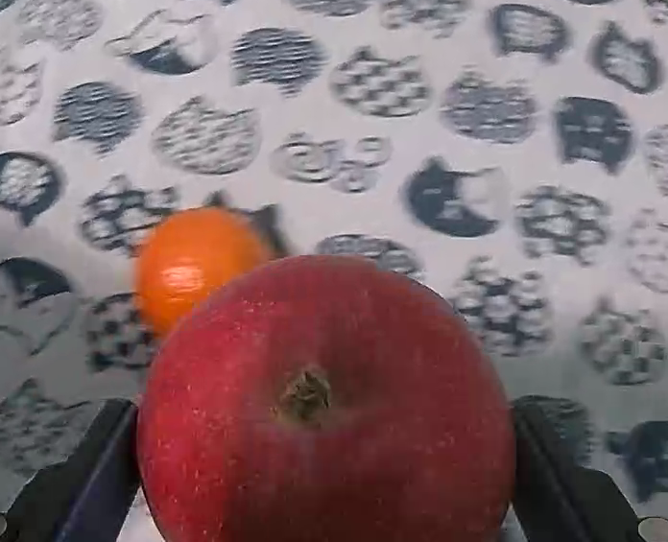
Q1. Need to know the nearer one: the loose orange or the surface at (359, 97).
A1. the loose orange

Q2. Give the depth of the surface at (180, 252) relative to the camera. Use centimeters. Roughly is fine.
A2. 18 cm

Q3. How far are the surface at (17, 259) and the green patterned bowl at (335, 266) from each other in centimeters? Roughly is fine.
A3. not in this picture

Q4. Estimate how far from the lens the surface at (491, 268) is. Use centimeters. Roughly is fine.
A4. 22 cm

